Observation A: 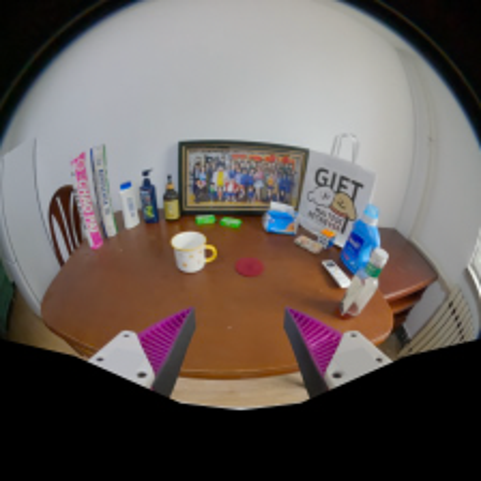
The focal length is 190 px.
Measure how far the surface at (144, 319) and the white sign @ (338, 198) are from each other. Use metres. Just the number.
0.733

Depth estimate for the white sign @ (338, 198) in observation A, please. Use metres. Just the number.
0.635

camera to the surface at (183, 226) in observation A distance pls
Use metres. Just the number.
0.721

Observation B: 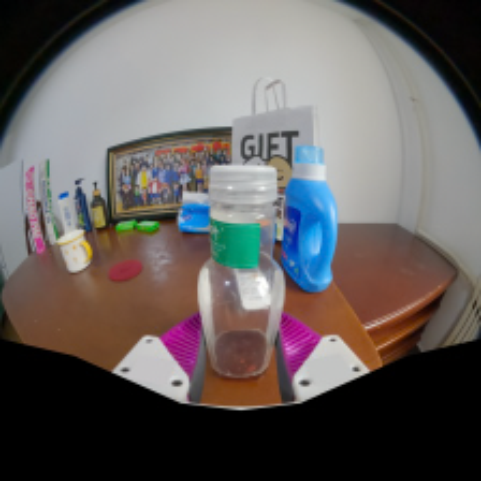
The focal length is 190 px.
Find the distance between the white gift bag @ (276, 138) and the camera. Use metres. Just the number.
0.453

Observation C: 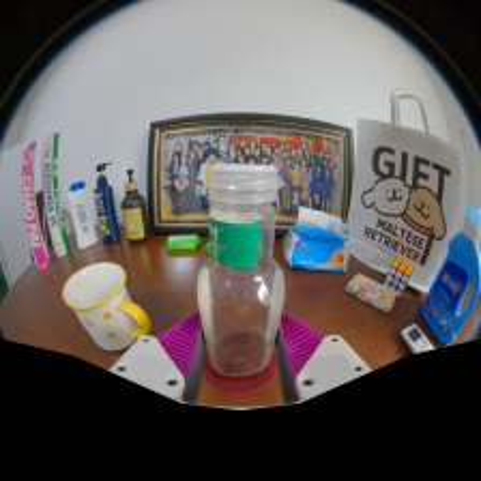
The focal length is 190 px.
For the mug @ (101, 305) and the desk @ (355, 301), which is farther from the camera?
desk

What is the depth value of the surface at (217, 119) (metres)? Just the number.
0.482

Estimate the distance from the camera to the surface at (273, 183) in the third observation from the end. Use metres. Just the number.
0.765

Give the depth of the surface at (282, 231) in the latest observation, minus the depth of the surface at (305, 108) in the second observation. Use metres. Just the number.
0.228

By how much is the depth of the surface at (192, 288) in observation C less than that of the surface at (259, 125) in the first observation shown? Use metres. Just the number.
0.346

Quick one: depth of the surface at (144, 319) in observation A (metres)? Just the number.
0.365

